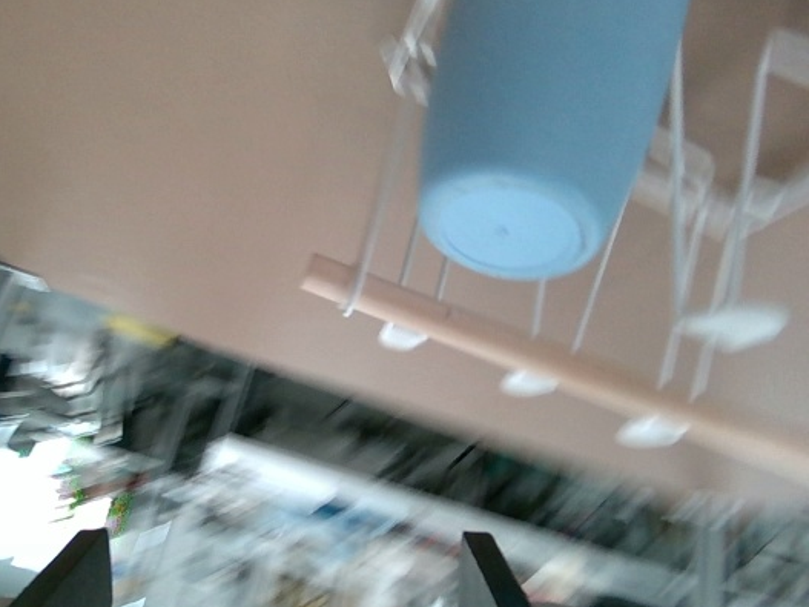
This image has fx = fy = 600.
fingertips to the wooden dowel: 0.118 m
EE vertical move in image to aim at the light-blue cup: Up
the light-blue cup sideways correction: 0.070 m right
